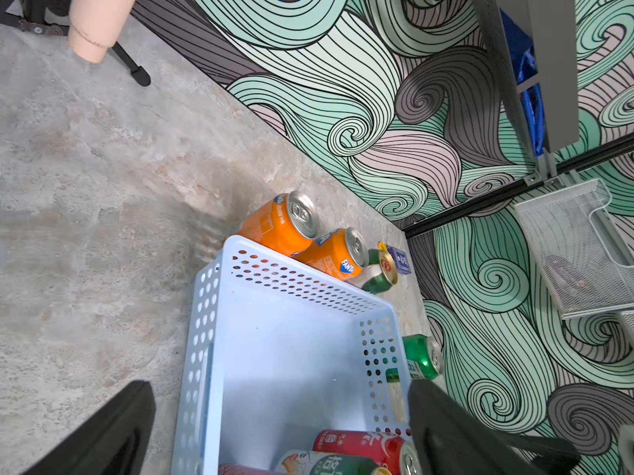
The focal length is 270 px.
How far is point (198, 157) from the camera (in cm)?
36.5
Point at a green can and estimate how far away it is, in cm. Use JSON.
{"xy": [421, 347], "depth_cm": 41.0}
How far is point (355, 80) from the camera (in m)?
0.505
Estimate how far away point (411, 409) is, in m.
0.094
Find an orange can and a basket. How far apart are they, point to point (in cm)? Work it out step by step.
Orange can: pixel (281, 225), depth ≈ 27.6 cm
Basket: pixel (294, 340), depth ≈ 36.8 cm
Difference in the image plane ≈ 14.5 cm
Depth difference = 36.8 - 27.6 = 9.2 cm
Straight-line distance = √(difference in the image plane² + depth difference²) = √(14.5² + 9.2²) = 17.2 cm
